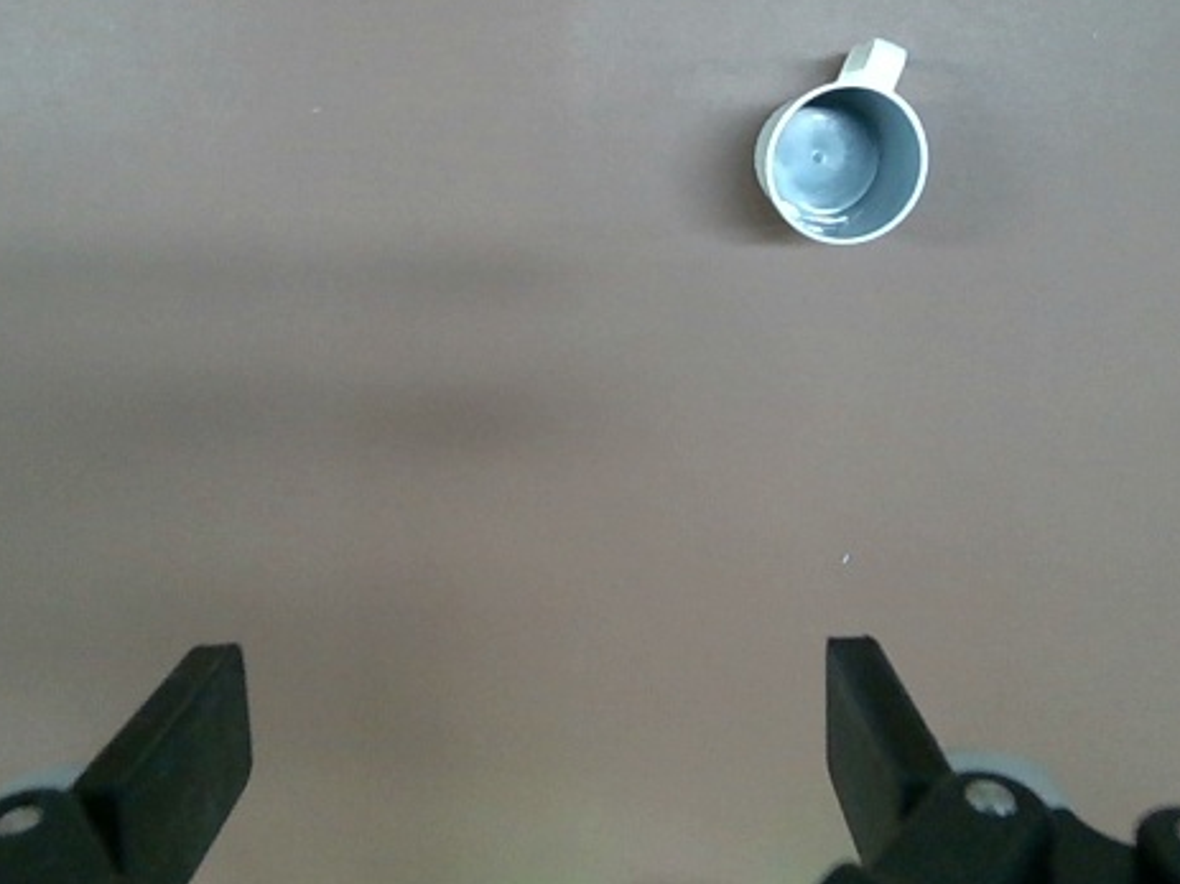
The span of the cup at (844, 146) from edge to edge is 95 mm.
